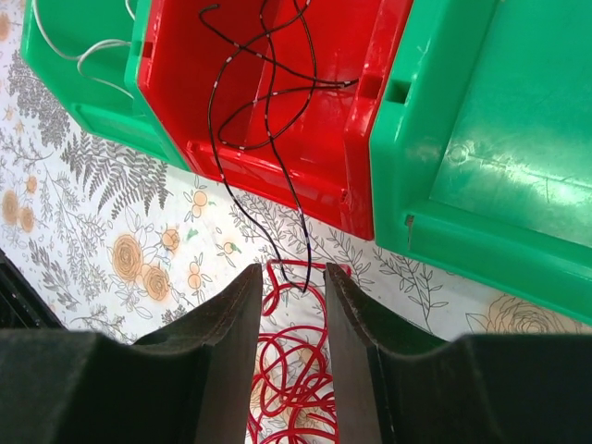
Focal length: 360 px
I'd like to know the distance between the surface at [347, 240] and the green bin @ [74, 92].
About 21.4 centimetres.
Which is the more distant of the green bin @ [74, 92] and the red bin @ [357, 162]?
The green bin.
what is distance of the surface at [448, 85] to the camera
About 13.4 centimetres.
Am I right that the surface at [111, 93] is closer to the camera than the surface at [235, 93], or not? Answer yes or no.
No.
Between the surface at [111, 93] and the surface at [235, 93], what's the distance?
About 12.0 centimetres.
How far is the surface at [478, 96] from where the picture was taken?
About 16.6 centimetres.
What's the range from the camera to the surface at [347, 240]?
About 20.6 centimetres.
